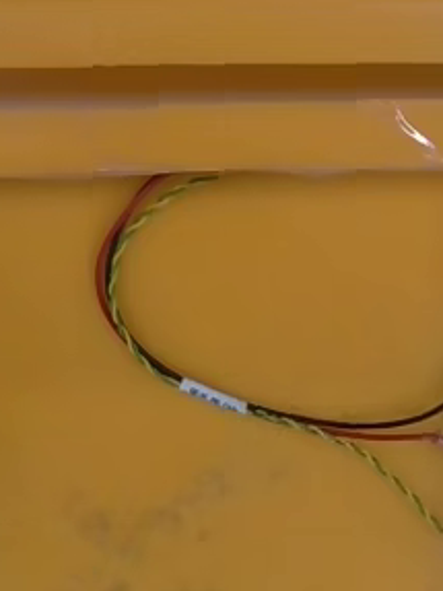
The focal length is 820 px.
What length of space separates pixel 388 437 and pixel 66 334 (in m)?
0.112

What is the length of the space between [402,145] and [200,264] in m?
0.089

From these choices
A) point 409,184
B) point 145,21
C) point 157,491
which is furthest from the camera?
point 157,491

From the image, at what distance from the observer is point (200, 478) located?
27.8 centimetres

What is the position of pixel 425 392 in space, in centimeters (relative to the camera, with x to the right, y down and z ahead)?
(6.7, 3.2, 27.1)

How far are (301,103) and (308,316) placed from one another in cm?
9.7

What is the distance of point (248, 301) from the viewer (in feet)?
0.850

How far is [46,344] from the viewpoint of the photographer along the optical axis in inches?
10.28

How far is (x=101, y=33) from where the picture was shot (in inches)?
6.70

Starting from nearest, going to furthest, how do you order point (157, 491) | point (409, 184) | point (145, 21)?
point (145, 21)
point (409, 184)
point (157, 491)

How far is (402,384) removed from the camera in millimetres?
270

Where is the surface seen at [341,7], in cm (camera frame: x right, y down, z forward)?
(2.5, -6.1, 17.1)

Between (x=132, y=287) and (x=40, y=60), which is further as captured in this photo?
(x=132, y=287)

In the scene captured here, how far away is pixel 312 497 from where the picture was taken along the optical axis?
0.924 ft

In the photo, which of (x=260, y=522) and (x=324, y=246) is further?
(x=260, y=522)

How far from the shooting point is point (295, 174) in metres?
0.247

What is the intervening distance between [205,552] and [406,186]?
14.3cm

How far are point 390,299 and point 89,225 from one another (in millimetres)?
97

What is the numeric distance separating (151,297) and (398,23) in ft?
0.391

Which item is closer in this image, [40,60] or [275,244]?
[40,60]

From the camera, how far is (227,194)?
249 millimetres

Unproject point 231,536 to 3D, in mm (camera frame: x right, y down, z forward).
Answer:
(3, 84, 285)

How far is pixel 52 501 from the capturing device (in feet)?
0.914
